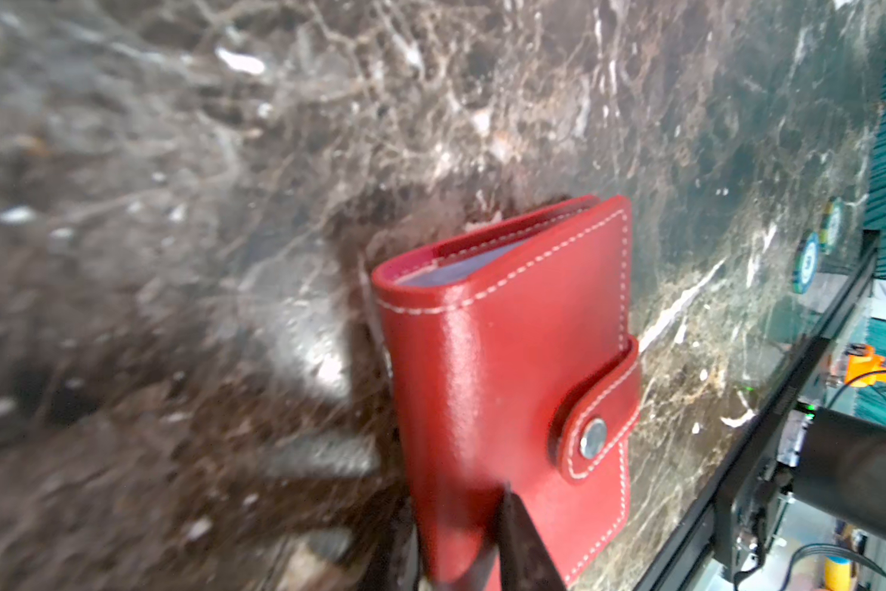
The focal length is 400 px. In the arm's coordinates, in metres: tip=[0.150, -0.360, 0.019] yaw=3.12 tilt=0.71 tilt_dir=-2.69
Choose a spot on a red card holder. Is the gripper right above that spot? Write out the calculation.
Red card holder: at (503, 305)
Spot straight below the gripper: (450, 519)
Gap right in the picture: about 0.002 m
Gap up in the picture: about 0.050 m
Picture right, in the arm's axes = (cos(yaw), sin(yaw)) = (cos(3.12), sin(3.12)) = (-1.000, 0.022)
Picture up, in the arm's axes = (-sin(yaw), cos(yaw)) = (-0.022, -1.000)
Move = gap right * picture right + gap up * picture up = 0.002 * (-1.000, 0.022) + 0.050 * (-0.022, -1.000) = (-0.003, -0.050) m
Target = tip + move = (0.150, -0.360) + (-0.003, -0.050) = (0.147, -0.410) m
Length of the move = sqrt((-0.003)^2 + (-0.050)^2) = 0.050 m
Lined up (within 0.02 m)? 0.050 >= 0.02, so no
